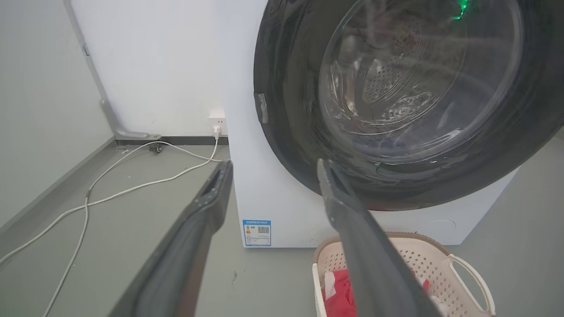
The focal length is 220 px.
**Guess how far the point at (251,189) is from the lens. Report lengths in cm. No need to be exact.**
Roughly 48 cm from the viewpoint.

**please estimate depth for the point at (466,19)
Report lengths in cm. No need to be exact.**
The depth is 32 cm.

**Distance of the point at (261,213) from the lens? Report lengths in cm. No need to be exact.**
Estimated at 52 cm.

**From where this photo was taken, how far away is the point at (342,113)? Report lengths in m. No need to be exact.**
The camera is 0.42 m from the point at (342,113).

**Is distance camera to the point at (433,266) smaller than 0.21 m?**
No.

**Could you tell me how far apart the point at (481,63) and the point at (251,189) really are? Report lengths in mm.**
About 478 mm apart.

